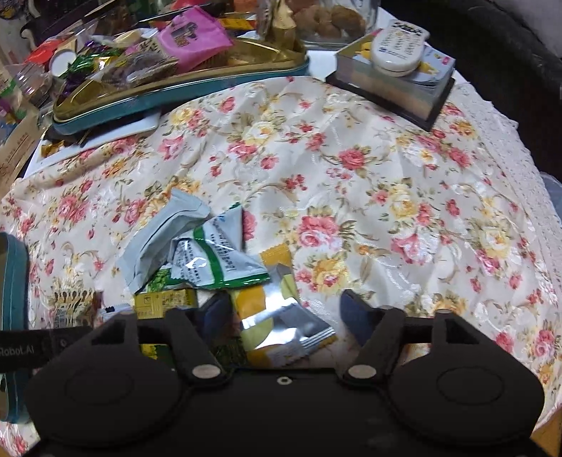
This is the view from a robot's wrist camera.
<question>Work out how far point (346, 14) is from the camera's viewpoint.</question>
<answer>10.2in</answer>
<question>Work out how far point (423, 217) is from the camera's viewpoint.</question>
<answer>7.1in</answer>
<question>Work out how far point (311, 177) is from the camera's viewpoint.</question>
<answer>8.0in</answer>
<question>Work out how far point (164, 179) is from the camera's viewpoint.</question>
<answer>8.2in</answer>
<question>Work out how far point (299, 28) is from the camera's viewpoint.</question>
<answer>11.3in</answer>
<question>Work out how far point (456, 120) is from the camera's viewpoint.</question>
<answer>8.9in</answer>
